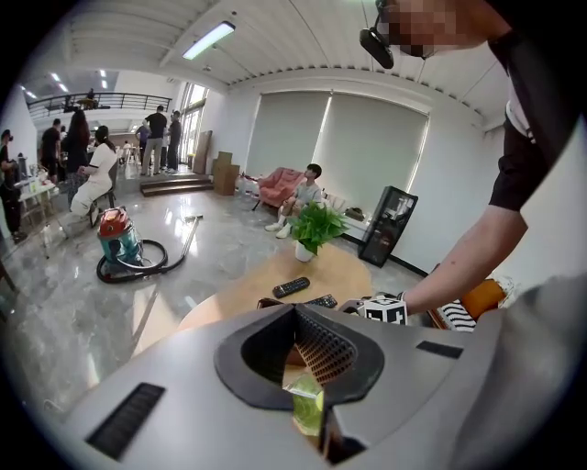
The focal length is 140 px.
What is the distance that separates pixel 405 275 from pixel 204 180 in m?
4.707

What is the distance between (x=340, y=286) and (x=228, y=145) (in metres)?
4.011

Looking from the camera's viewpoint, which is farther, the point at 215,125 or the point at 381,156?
the point at 215,125

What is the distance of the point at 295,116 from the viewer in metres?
2.271

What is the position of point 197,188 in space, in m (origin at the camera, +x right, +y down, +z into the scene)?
(-2.207, -1.145, 2.796)

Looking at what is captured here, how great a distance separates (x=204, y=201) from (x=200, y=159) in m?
2.026

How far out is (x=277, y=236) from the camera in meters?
1.824

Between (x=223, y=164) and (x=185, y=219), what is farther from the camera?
(x=223, y=164)

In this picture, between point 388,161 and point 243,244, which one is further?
point 388,161

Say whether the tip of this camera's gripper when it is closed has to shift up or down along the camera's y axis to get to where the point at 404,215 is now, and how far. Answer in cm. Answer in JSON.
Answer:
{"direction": "up", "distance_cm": 33.1}

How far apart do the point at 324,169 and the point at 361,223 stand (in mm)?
1192

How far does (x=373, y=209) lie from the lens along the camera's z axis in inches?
85.02

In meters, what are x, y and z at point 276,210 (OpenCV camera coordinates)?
(-0.315, -0.547, 2.797)

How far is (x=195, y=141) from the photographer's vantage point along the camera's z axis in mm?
3715

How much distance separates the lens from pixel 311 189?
1.914 m

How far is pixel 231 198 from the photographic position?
2798 millimetres

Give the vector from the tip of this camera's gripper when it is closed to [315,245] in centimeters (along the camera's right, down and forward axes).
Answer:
(9.3, -1.8, 49.1)

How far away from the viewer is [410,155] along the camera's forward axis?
162.3cm

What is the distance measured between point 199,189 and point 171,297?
2.966 m

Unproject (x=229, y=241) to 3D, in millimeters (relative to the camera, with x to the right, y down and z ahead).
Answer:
(-691, 50, 1469)

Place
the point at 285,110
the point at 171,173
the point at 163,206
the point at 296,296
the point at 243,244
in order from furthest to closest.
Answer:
the point at 171,173 > the point at 285,110 > the point at 163,206 > the point at 243,244 > the point at 296,296

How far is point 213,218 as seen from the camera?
184.7cm

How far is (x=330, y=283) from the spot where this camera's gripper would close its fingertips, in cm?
53.8

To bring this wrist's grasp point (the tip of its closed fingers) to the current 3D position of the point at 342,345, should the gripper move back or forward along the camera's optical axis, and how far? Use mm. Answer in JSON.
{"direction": "back", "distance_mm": 42}

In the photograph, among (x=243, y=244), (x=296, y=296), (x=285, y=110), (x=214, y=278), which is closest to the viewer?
(x=296, y=296)

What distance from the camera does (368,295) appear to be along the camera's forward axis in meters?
0.575

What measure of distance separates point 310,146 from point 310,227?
2.523 meters
